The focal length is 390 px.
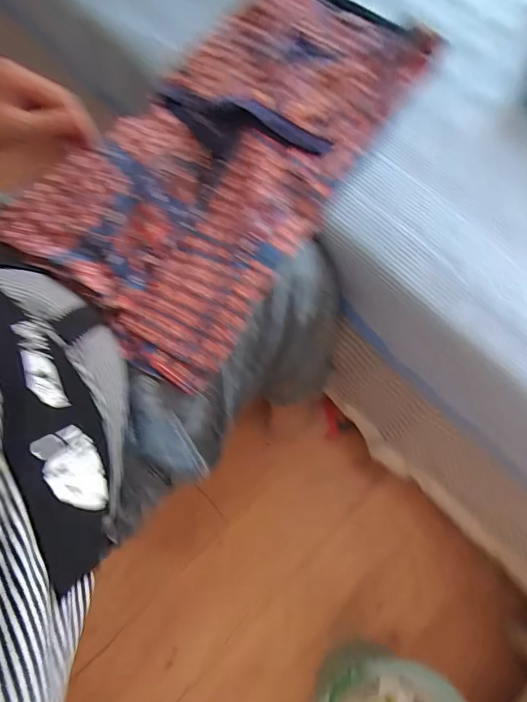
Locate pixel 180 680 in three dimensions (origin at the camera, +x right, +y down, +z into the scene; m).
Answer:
(-0.151, 0.613, 0.719)

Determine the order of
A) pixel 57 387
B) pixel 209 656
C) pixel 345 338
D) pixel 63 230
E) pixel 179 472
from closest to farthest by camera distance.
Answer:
pixel 57 387 < pixel 179 472 < pixel 63 230 < pixel 345 338 < pixel 209 656

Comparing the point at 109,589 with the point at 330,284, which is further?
the point at 109,589

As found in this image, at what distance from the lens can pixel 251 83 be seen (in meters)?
0.534

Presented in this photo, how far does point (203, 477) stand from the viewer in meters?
0.442

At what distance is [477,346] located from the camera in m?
0.457

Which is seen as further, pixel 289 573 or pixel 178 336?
pixel 289 573

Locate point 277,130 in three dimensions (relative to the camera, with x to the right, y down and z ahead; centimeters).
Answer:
(2.1, -27.9, 51.6)

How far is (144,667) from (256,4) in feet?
3.608

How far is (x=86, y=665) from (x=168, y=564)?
20.3 centimetres

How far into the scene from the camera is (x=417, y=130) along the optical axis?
497 millimetres

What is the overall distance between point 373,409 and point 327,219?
324mm

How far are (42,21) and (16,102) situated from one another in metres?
0.493

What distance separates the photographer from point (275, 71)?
0.527m

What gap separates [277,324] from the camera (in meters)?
0.466

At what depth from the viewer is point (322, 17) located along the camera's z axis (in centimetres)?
55.8

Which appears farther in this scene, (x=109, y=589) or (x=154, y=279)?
(x=109, y=589)

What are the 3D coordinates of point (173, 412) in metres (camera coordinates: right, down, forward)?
(-0.095, 0.068, 0.433)

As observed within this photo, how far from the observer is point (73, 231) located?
48.3 cm

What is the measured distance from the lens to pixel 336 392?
27.51 inches

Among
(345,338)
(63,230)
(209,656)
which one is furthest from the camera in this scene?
(209,656)

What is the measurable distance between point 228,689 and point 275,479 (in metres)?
0.384
